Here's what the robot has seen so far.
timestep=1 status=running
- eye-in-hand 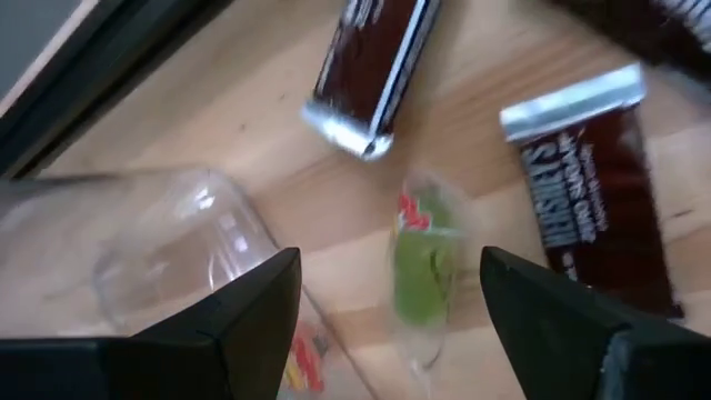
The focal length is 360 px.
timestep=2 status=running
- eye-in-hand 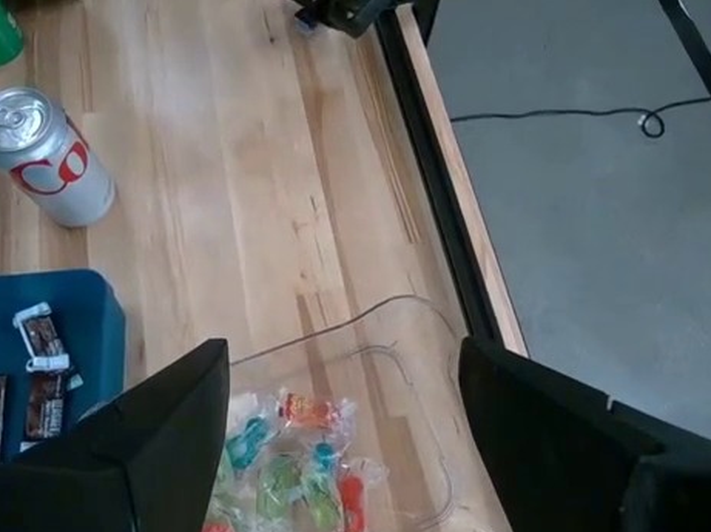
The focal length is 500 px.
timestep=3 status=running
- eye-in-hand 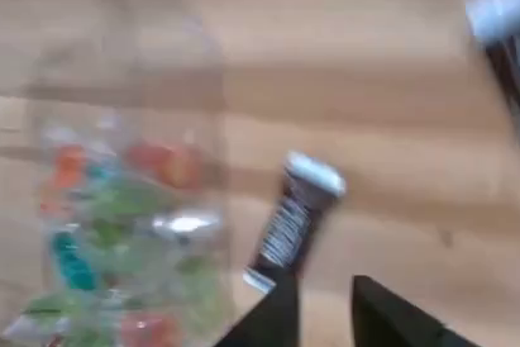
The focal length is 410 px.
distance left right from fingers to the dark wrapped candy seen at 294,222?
Left by 0.4 inches
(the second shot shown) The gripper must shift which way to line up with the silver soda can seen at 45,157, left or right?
Left
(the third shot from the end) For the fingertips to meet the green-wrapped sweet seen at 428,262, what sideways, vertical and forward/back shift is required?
Right by 0.5 inches / down by 0.3 inches / forward by 0.5 inches
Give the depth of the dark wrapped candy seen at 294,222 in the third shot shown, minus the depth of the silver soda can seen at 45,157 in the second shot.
-5.4 inches
